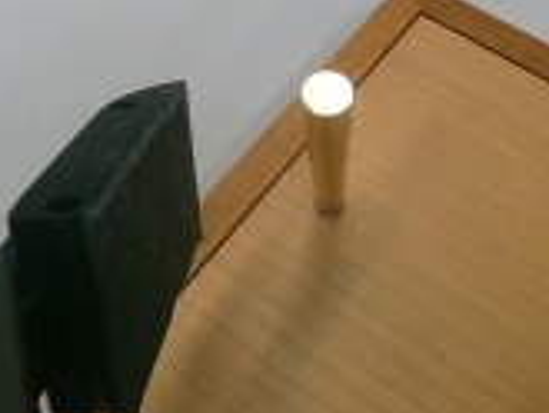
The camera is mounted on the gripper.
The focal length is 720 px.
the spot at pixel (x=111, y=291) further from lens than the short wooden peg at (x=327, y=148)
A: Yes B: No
B
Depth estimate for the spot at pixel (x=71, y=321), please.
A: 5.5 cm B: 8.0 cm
B
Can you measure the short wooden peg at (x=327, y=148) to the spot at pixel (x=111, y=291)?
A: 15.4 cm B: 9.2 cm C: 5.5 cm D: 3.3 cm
C
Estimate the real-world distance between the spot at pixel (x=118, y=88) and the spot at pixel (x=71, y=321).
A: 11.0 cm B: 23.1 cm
A
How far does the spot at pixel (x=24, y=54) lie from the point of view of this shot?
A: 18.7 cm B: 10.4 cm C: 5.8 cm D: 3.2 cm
A
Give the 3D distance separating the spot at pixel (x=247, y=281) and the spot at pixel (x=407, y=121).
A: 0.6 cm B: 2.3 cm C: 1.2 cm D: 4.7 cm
D
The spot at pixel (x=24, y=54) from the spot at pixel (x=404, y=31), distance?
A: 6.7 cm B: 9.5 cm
B
